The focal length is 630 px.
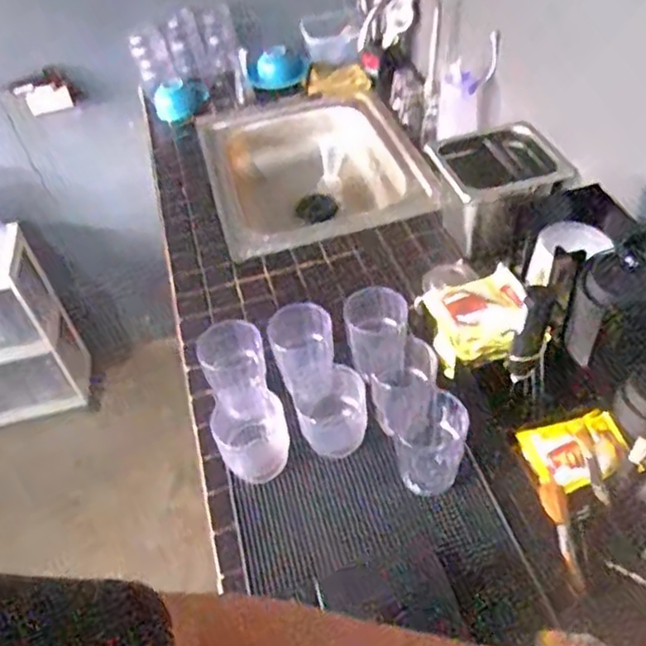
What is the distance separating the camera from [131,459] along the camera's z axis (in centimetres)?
218.1

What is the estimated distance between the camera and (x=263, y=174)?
1.488 metres

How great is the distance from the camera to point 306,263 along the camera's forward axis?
107.9 cm

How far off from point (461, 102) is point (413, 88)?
0.291m

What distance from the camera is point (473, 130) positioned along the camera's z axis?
108.4 cm

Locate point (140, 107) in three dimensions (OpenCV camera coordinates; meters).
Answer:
(-0.479, -0.566, 1.643)

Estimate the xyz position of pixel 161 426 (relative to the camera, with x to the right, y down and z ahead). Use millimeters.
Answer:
(-541, 346, 2151)

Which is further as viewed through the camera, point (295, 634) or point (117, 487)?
point (117, 487)

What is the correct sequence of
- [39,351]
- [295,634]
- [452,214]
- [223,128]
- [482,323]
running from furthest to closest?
[39,351] > [223,128] > [452,214] > [482,323] > [295,634]

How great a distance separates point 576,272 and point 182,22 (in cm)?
110.1

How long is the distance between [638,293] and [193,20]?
3.788 ft

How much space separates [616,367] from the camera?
0.693m

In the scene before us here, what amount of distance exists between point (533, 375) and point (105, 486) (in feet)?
5.993

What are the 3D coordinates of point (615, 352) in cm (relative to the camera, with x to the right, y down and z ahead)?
(32.2, 3.3, 69.3)

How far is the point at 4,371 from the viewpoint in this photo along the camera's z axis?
6.259 ft

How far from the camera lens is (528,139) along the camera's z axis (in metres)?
0.992

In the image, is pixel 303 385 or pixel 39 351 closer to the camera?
pixel 303 385

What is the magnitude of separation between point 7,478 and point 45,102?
4.039 feet

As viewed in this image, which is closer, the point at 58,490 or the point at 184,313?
the point at 184,313

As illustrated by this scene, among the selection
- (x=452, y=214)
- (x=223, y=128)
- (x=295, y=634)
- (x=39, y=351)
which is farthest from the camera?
(x=39, y=351)

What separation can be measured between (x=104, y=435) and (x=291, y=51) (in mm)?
1355

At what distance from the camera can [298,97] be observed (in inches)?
57.90

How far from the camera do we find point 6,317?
5.804 ft
